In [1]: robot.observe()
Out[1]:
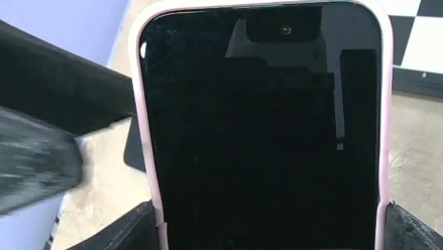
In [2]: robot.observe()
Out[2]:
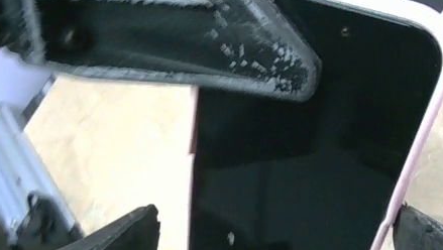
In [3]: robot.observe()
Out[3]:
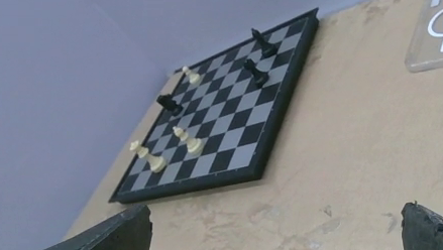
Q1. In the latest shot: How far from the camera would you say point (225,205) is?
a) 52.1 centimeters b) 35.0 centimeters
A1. a

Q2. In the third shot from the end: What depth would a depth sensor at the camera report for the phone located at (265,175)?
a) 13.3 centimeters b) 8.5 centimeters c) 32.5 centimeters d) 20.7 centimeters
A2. a

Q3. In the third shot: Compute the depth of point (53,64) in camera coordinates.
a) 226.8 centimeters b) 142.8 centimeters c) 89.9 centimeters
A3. c

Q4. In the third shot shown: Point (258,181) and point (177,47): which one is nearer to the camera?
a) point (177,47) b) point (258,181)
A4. b

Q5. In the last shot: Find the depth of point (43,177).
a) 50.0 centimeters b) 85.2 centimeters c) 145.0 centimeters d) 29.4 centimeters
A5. b

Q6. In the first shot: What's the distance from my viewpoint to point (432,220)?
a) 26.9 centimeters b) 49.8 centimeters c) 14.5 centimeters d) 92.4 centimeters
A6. a

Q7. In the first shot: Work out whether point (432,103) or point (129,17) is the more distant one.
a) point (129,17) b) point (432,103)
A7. a

